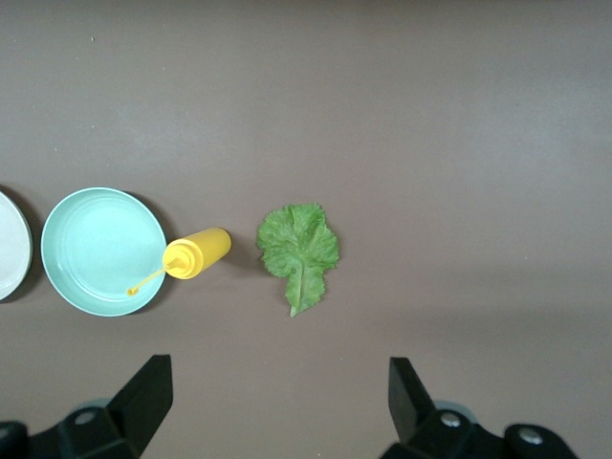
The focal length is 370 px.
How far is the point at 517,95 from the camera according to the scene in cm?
51.4

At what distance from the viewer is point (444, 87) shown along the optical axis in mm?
520

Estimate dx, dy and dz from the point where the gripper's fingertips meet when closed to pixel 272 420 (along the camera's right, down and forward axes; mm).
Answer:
(-48, 249, 436)

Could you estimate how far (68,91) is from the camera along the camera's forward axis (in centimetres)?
55.6

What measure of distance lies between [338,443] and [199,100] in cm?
57.9

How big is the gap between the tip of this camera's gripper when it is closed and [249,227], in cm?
41.2

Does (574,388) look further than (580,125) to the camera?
Yes

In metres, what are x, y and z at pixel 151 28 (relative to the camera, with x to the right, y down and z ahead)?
(-0.229, -0.297, 0.536)

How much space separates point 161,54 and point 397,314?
0.52 m

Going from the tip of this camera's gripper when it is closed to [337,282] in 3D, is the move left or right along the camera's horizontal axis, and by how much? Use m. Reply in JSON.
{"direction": "right", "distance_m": 0.054}

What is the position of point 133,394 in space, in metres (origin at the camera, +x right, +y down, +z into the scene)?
(-0.057, 0.053, 0.119)

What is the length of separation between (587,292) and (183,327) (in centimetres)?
61.9

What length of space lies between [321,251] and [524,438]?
1.477 ft

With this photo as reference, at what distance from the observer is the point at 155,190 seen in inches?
22.29

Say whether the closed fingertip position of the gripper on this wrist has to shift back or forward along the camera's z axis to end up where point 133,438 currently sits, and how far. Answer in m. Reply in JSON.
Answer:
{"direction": "back", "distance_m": 0.047}

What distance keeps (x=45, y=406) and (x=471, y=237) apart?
2.463 feet

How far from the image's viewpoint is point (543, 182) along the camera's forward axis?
52.7 centimetres

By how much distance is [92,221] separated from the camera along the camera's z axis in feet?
1.88

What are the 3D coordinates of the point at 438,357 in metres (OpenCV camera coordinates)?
(0.201, 0.195, 0.568)

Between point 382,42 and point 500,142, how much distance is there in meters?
0.22

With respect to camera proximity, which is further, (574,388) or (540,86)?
(574,388)

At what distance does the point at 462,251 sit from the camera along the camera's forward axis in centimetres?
54.6

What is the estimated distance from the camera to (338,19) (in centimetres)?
51.8

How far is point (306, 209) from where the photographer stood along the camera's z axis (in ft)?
1.79

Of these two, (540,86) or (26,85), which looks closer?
(540,86)
